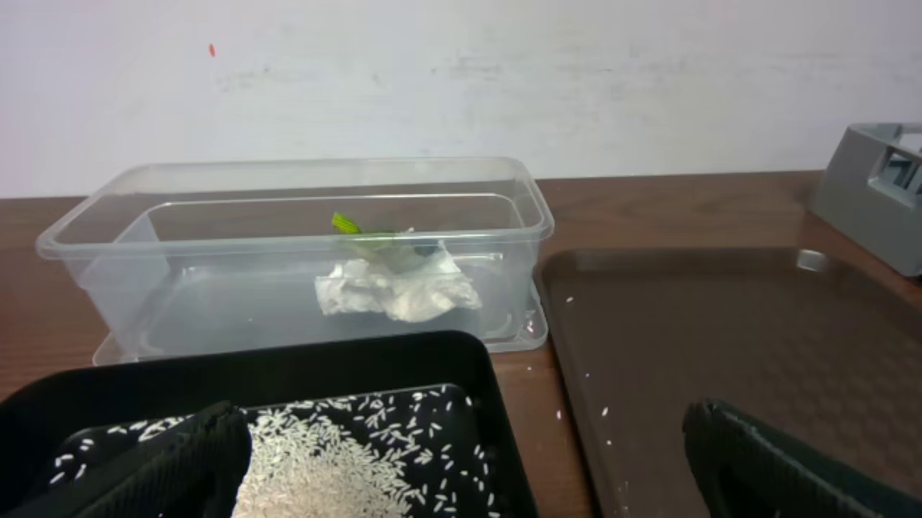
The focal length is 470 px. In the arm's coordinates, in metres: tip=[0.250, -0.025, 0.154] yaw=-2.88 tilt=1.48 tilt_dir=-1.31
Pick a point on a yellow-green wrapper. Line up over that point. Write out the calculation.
Yellow-green wrapper: at (350, 228)
Where the gripper would land: below the picture
Offset right in the picture ≈ -0.072 m
Offset up in the picture ≈ 0.208 m
Picture right, in the arm's axes = (cos(yaw), sin(yaw)) = (cos(-2.88), sin(-2.88)) = (-0.966, -0.259)
Picture up, in the arm's axes = (-sin(yaw), cos(yaw)) = (0.259, -0.966)
Move = offset right · picture right + offset up · picture up = -0.072 · (-0.966, -0.259) + 0.208 · (0.259, -0.966) = (0.123, -0.182) m
New position = tip + move = (0.250, -0.025) + (0.123, -0.182) = (0.373, -0.207) m
Distance to move = √(0.123² + (-0.182)²) = 0.220 m
Lined up before moving (within 0.02 m)? 0.220 ≥ 0.02, so no
